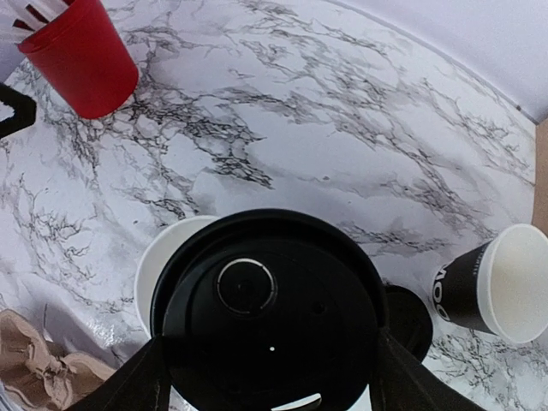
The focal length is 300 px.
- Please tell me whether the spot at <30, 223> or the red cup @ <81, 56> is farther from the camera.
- The spot at <30, 223> is the farther one.
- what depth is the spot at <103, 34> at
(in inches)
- I'd estimate 9.8 inches.
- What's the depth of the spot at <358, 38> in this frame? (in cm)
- The camera is 36.2 centimetres from the spot at <358, 38>.
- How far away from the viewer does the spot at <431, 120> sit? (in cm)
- Maybe 31.8 centimetres.
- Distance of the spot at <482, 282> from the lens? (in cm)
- Roughly 16.1 centimetres.
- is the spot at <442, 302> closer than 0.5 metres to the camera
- Yes
